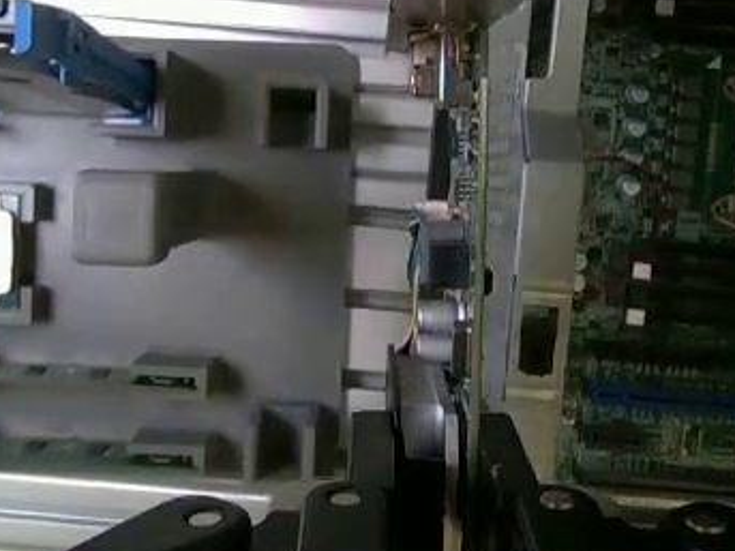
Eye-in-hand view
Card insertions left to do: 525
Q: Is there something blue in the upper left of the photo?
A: Yes, there is a blue plastic part in the upper left.
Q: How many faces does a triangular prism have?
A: A triangular prism has five faces.
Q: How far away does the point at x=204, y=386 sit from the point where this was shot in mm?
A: 384
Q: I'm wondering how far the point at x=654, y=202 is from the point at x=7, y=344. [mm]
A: 310
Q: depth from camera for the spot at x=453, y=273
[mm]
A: 155
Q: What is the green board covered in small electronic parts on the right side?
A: It is a computer circuit board, likely a motherboard.
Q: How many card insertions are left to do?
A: 525 card insertions
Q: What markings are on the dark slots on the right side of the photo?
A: Small white squares
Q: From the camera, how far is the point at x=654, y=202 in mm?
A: 381
